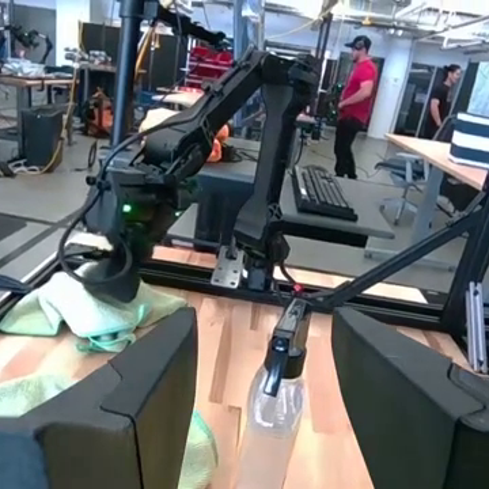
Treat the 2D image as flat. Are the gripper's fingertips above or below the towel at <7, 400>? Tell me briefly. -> The gripper's fingertips appear above the towel at <7, 400> in the 2D image.
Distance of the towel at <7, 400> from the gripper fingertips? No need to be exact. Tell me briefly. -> About 421 mm.
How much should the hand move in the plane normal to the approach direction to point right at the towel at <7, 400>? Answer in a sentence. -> Move 230 mm to the left and 236 mm down.
